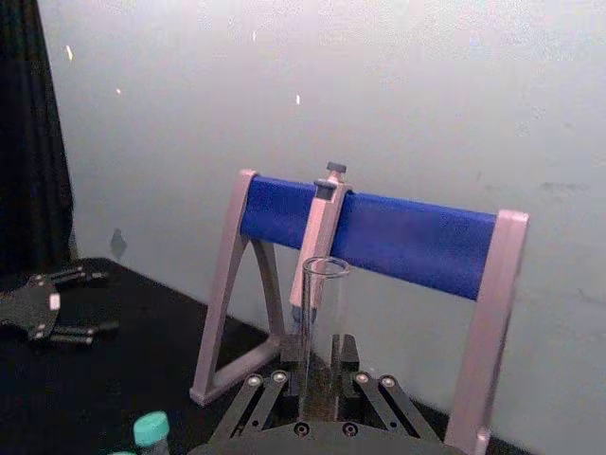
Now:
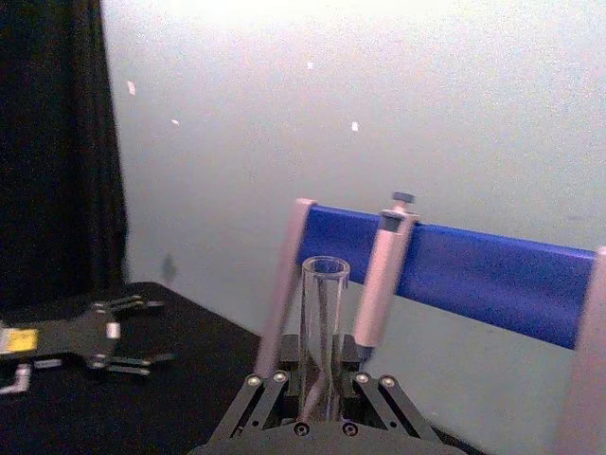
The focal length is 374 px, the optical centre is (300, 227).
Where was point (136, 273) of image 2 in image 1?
[84, 249]
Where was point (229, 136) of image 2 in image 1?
[175, 107]
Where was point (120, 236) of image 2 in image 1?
[65, 212]
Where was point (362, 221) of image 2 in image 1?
[299, 190]
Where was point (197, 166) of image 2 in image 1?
[143, 138]
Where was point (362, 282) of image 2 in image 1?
[299, 247]
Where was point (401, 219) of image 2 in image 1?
[335, 188]
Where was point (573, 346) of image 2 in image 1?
[477, 298]
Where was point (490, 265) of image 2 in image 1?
[412, 230]
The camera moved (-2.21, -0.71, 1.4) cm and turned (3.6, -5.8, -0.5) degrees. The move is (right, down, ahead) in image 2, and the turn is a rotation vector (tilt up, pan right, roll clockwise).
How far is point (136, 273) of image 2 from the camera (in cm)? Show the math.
Match in image 1: (84, 249)
Lens distortion: small
Corrected for the turn = (84, 249) rotated by (-3.6, 5.8, 0.5) degrees = (131, 269)
Parallax in x = 131 - 136 = -5 px, too small to triangulate
Depth by eye: about 98.5 cm
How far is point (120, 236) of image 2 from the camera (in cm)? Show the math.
Match in image 1: (65, 212)
Lens distortion: small
Corrected for the turn = (65, 212) rotated by (-3.6, 5.8, 0.5) degrees = (115, 234)
Parallax in x = 115 - 120 = -5 px, too small to triangulate
Depth by eye: about 98.7 cm
